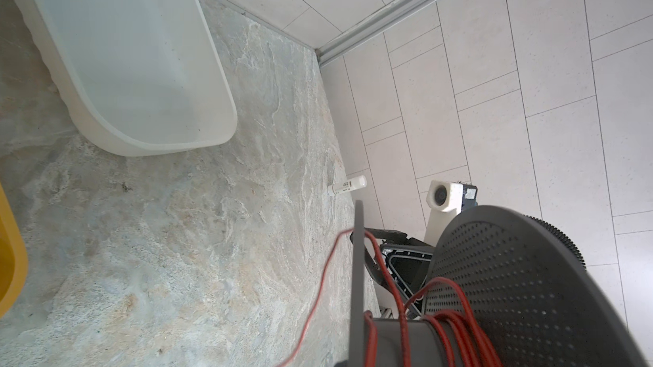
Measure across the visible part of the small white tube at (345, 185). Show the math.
Actual size ≈ 10.1 cm
Endpoints: (327, 191), (366, 180)
Size in pixels = √((366 − 327)² + (191 − 180)²) = 41 px
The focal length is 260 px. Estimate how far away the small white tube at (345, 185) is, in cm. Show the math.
Depth = focal length × actual size / size in pixels = 260 × 10.1 / 41 = 64.0 cm
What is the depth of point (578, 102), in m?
0.555
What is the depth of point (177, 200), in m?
0.338
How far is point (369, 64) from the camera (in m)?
0.714
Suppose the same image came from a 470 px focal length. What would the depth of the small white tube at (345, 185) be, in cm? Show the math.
Depth = focal length × actual size / size in pixels = 470 × 10.1 / 41 = 115.8 cm
